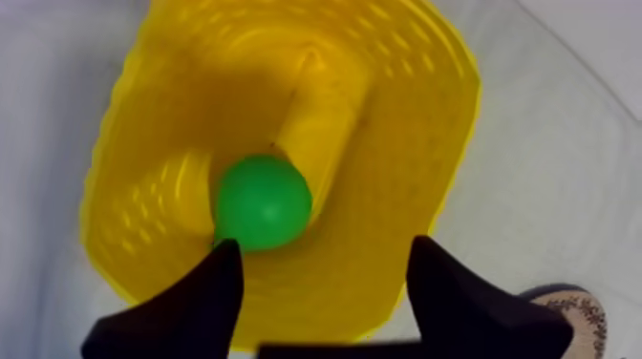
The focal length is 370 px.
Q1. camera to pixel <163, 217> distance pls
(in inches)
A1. 9.4 inches

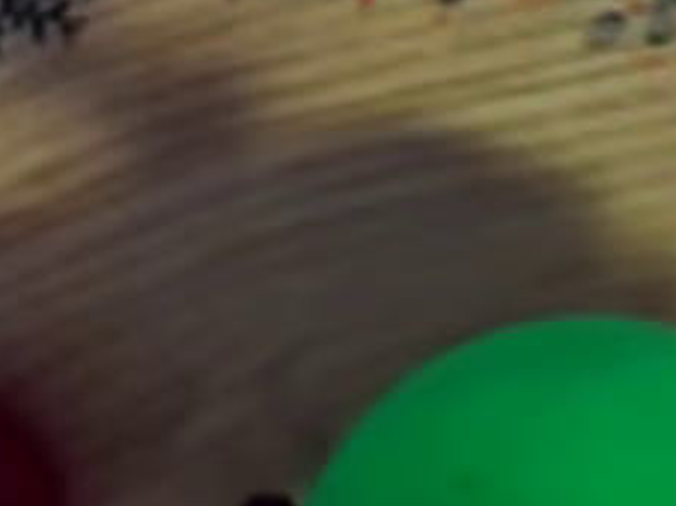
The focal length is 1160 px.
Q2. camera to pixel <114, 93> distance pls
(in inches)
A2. 8.3 inches

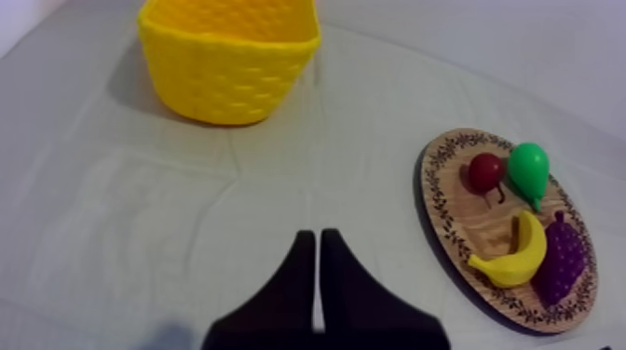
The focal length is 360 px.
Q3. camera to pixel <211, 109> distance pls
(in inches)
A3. 14.8 inches

